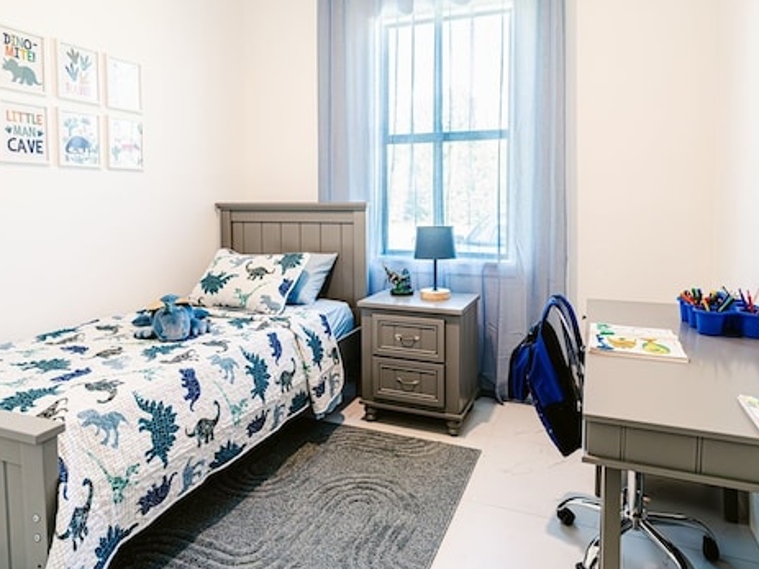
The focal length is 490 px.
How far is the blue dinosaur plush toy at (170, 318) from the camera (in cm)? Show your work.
Edge pixels: (132, 321), (209, 321)
True size: about 33.9 cm
Apparent size = 209 - 132 = 77 px
Distance from the camera = focal length * true size / apparent size = 490 * 33.9 / 77 = 215.7 cm
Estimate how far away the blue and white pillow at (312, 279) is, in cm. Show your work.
Edge pixels: (324, 253), (299, 305)
True size: about 35.0 cm
Apparent size = sqrt((324 - 299)^2 + (305 - 253)^2) = 58 px
Distance from the camera = focal length * true size / apparent size = 490 * 35.0 / 58 = 295.7 cm
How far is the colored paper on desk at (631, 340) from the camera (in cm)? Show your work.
Edge pixels: (588, 338), (683, 348)
True size: about 30.9 cm
Apparent size = sqrt((683 - 588)^2 + (348 - 338)^2) = 96 px
Distance from the camera = focal length * true size / apparent size = 490 * 30.9 / 96 = 157.7 cm
